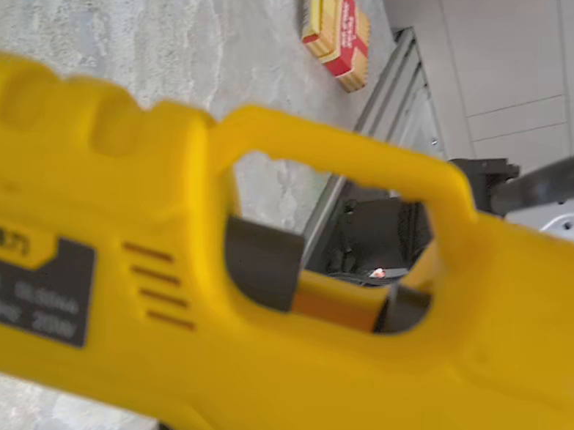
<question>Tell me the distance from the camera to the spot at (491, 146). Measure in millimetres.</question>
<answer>710 mm</answer>
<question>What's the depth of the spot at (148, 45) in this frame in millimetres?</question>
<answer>311 mm</answer>
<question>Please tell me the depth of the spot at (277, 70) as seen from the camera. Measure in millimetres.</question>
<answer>417 mm</answer>
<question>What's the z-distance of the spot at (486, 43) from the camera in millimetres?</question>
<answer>626 mm</answer>
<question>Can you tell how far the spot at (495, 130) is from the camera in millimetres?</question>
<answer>691 mm</answer>
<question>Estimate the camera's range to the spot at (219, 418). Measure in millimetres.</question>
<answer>64 mm</answer>
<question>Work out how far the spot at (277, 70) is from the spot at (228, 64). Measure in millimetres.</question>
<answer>59 mm</answer>
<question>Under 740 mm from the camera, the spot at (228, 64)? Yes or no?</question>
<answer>yes</answer>
